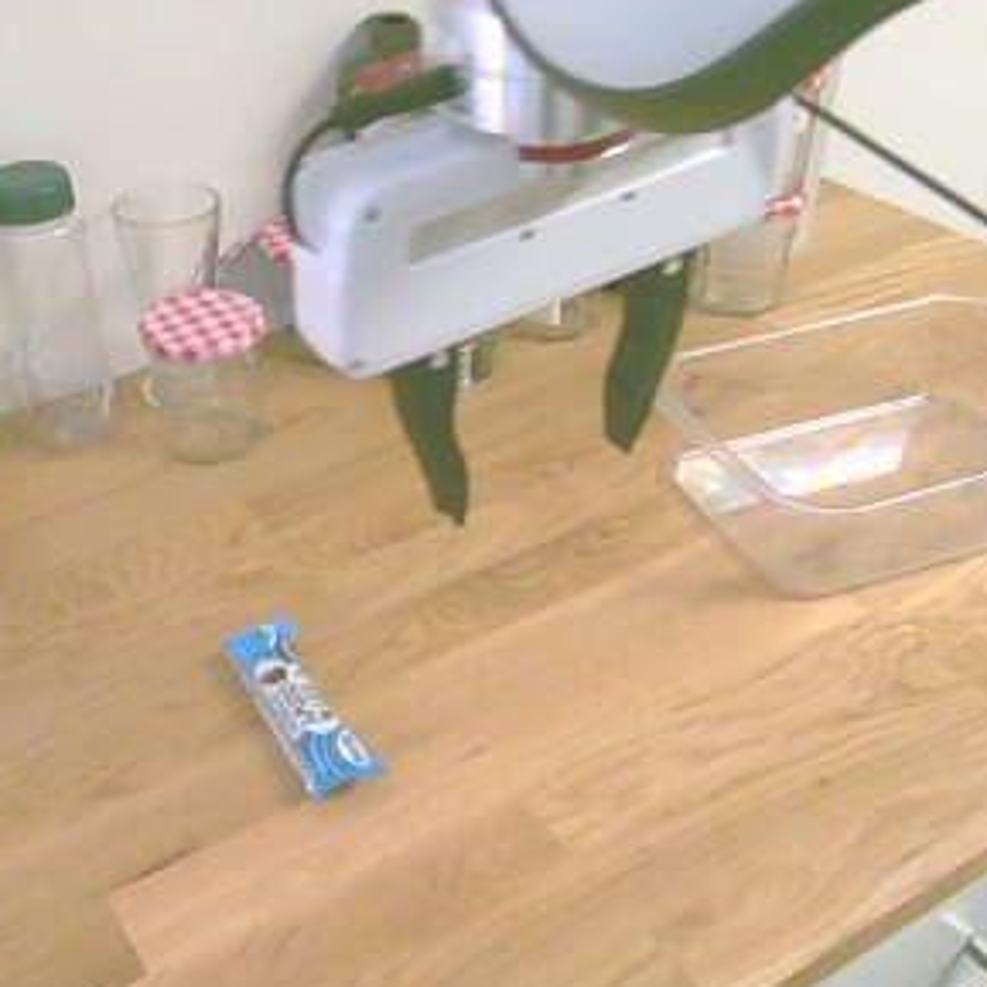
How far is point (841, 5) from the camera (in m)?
0.272
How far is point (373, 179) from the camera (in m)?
0.433
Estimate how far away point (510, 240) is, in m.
0.472
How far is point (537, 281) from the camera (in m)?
0.489
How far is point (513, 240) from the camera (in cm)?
47.3
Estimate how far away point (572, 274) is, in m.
0.494
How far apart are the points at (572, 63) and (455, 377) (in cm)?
20.6
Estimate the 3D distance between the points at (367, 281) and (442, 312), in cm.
3.7
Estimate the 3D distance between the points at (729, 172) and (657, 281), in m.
0.049
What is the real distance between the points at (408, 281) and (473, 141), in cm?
5.1
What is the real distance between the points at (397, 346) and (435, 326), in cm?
1.6
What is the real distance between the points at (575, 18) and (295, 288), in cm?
19.2
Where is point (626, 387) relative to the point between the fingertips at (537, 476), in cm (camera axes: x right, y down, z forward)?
3.5, -3.7, -1.5
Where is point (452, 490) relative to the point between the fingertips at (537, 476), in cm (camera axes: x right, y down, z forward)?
-4.1, 0.7, -3.6
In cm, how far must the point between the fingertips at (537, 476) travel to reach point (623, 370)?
5.7
